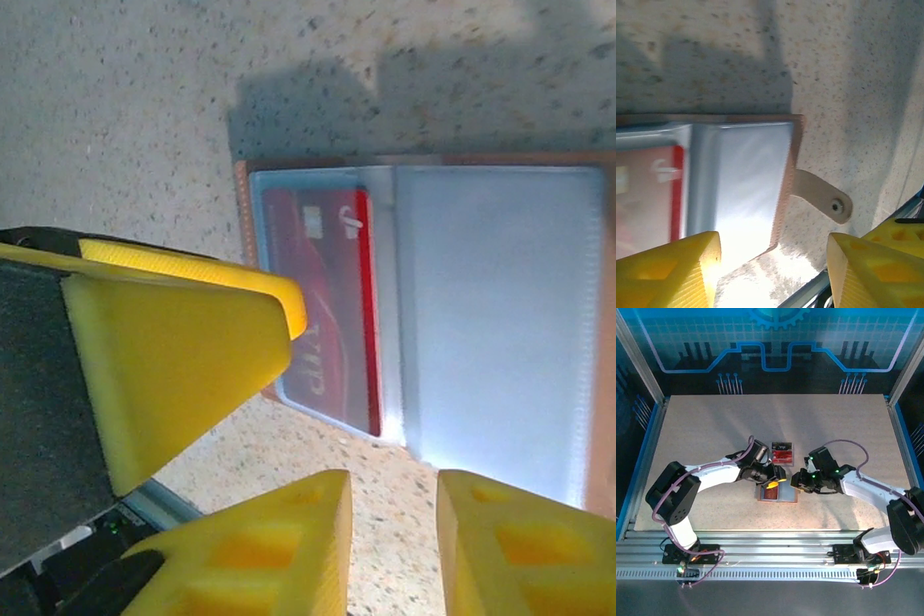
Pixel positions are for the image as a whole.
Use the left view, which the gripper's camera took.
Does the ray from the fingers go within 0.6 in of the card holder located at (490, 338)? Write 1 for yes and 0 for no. 0
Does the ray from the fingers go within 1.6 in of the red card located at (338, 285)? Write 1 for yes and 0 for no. 1
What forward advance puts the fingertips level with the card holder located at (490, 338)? 5.6 cm
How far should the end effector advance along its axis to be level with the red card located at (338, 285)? 9.3 cm
